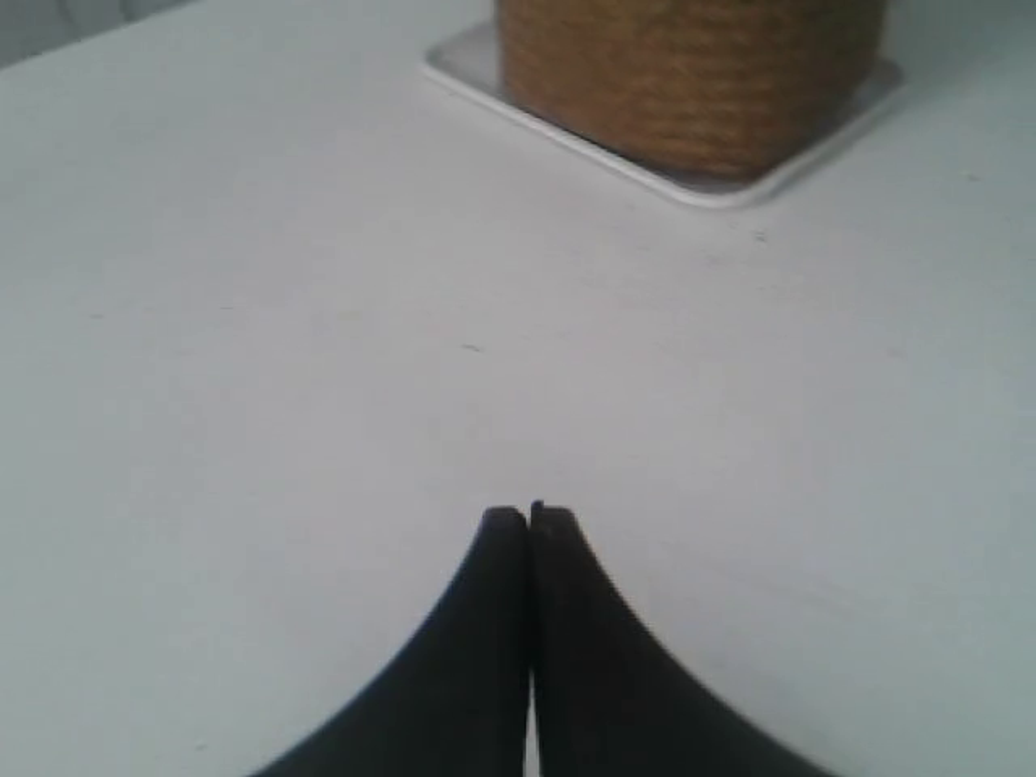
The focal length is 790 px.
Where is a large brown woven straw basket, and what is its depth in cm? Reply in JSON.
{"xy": [717, 88], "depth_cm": 36.7}
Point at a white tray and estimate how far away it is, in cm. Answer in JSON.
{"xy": [462, 63], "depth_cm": 53.8}
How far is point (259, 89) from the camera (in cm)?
54.4
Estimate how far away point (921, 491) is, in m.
0.264
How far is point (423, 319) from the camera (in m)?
0.354
